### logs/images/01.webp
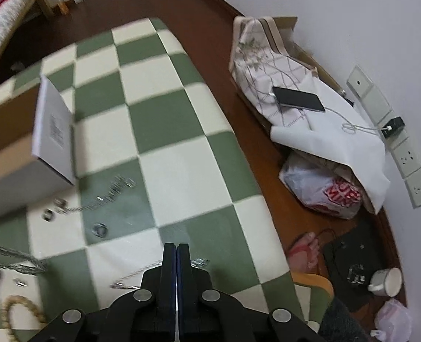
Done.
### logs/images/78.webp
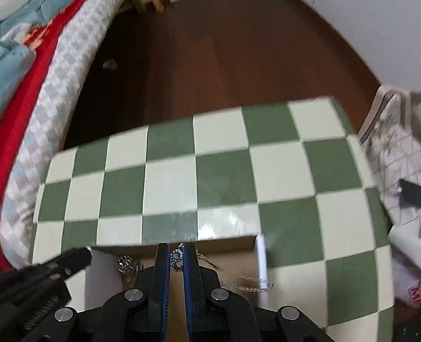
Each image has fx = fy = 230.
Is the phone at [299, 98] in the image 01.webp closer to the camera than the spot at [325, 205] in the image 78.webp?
no
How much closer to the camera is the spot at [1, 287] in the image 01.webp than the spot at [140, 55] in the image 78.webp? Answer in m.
1.080 meters
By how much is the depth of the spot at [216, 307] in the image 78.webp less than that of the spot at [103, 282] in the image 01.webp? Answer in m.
0.104 meters
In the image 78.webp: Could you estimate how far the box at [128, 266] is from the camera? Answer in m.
0.247 meters
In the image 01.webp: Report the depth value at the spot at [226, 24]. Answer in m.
1.085 meters
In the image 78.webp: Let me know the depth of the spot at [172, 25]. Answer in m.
1.346 meters
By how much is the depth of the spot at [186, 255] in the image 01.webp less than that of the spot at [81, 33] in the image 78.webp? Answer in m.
0.550 meters
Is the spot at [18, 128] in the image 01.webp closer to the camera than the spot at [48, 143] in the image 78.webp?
yes
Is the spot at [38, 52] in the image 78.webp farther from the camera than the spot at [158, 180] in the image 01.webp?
yes
